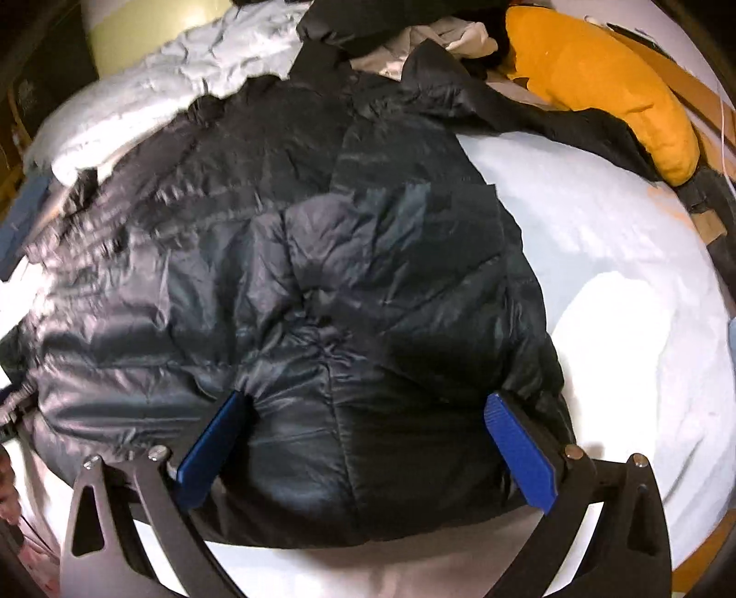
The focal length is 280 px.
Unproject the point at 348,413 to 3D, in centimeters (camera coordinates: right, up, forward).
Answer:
(-0.6, -3.9, 10.3)

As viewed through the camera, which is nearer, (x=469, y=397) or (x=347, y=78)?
(x=469, y=397)

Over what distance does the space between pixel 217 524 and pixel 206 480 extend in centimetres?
3.9

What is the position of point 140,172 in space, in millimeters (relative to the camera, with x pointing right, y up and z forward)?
(-288, 178, 245)

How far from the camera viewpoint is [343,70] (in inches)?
13.57

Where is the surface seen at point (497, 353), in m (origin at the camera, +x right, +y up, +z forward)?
(0.055, -0.018, 0.107)

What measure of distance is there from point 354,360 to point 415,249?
0.176 feet

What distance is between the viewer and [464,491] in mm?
88

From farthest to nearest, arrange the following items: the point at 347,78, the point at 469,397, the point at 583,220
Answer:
the point at 347,78
the point at 583,220
the point at 469,397

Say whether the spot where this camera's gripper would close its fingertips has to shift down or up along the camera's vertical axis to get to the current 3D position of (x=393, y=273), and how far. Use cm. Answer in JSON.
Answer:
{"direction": "up", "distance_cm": 5.2}

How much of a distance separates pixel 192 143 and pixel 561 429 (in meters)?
0.431

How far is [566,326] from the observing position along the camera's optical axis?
0.114m

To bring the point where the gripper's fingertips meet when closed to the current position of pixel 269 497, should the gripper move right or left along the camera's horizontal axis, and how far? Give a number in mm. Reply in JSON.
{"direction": "left", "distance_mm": 38}

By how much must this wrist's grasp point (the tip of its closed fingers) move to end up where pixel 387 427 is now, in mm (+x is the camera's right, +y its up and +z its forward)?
(7, -7, -29)

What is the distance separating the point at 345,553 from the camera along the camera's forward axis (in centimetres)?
8.8

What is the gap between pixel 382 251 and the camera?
0.391ft

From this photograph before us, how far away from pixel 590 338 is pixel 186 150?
1.357 ft

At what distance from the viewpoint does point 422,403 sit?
0.106 metres

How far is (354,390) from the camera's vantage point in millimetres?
107

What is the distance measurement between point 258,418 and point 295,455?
23mm

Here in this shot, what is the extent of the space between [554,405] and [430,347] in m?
0.061

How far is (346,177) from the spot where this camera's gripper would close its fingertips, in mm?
130

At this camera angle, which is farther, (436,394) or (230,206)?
(230,206)

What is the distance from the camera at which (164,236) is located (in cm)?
15.7

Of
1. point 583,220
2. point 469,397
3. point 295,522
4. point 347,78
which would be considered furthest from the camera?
point 347,78

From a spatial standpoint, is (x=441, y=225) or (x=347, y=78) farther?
(x=347, y=78)

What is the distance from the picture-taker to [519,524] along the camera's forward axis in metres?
0.086
